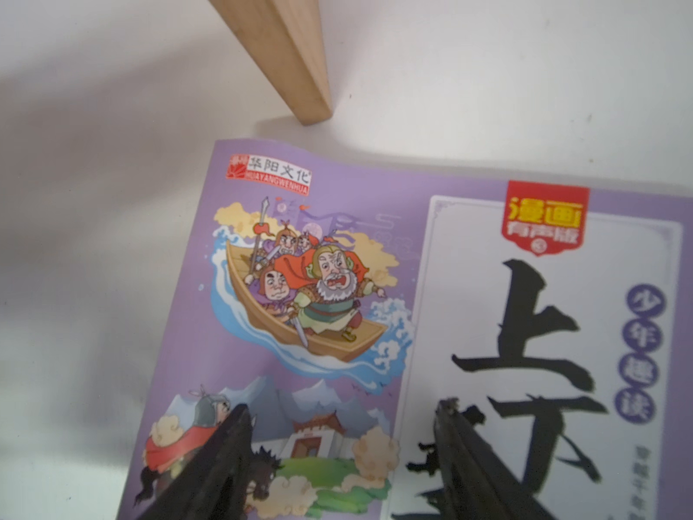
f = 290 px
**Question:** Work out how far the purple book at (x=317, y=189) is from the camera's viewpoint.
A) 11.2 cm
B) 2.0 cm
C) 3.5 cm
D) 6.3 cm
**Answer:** A

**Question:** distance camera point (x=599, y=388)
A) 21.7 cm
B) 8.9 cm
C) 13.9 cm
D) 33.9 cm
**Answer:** B

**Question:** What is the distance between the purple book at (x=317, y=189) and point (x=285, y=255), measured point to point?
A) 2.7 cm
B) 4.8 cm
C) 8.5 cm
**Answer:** A

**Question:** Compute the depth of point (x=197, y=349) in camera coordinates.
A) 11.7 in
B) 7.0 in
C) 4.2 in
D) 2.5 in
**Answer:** C

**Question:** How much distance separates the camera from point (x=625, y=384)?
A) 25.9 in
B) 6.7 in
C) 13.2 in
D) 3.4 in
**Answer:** D

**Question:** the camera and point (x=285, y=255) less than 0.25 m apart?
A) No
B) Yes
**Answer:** B

